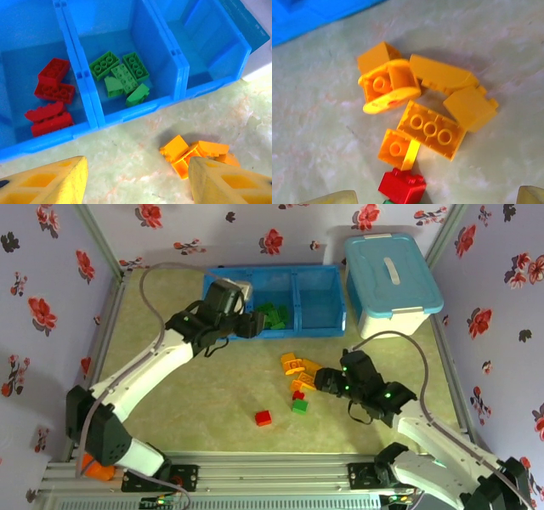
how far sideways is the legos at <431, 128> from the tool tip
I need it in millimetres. 3 left
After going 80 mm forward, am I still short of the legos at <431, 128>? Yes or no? yes
